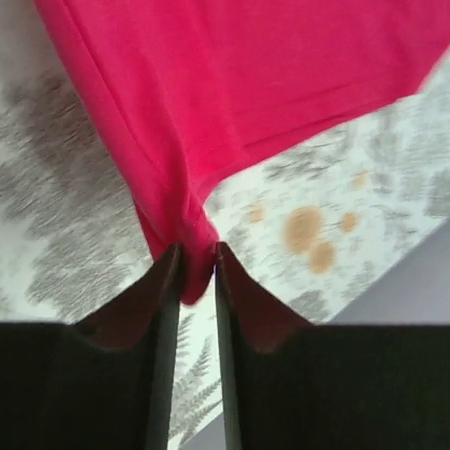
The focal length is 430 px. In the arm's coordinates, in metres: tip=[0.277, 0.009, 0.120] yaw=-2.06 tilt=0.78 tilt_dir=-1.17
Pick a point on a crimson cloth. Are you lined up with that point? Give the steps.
Crimson cloth: pixel (214, 50)
Spot straight below the gripper: (197, 250)
Offset right in the image ≈ 0.072 m
Offset up in the image ≈ 0.071 m
Image right, in the arm's axes = (cos(yaw), sin(yaw)) = (cos(-2.06), sin(-2.06)) = (-0.470, -0.883)
Image up, in the arm's axes = (-sin(yaw), cos(yaw)) = (0.883, -0.470)
Move = offset right × image right + offset up × image up = 0.072 × (-0.470, -0.883) + 0.071 × (0.883, -0.470) = (0.029, -0.097) m
Goal = tip + move = (0.277, 0.009) + (0.029, -0.097) = (0.306, -0.088) m
Length of the move = √(0.029² + (-0.097)²) = 0.101 m
Lined up (within 0.02 m)? 0.101 ≥ 0.02, so no
